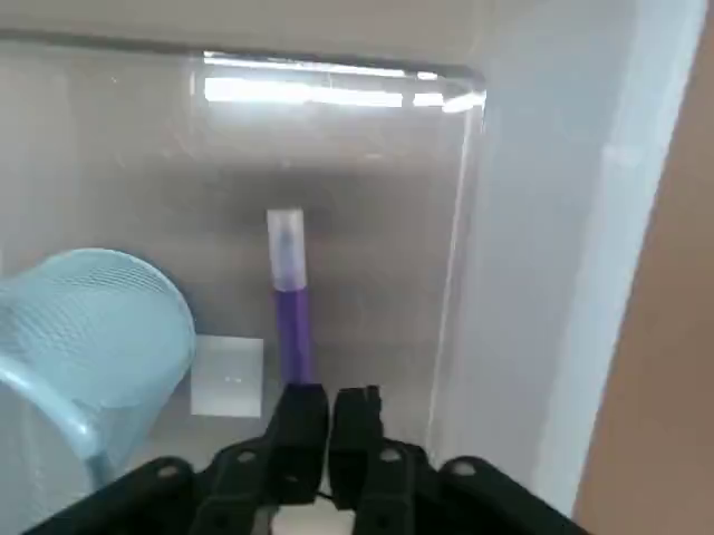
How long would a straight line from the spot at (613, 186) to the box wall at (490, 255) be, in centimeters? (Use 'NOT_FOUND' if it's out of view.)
6.8 cm.
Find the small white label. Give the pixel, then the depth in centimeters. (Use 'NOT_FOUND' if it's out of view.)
(227, 376), 21.8 cm
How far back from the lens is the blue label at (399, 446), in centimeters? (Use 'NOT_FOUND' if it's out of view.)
NOT_FOUND
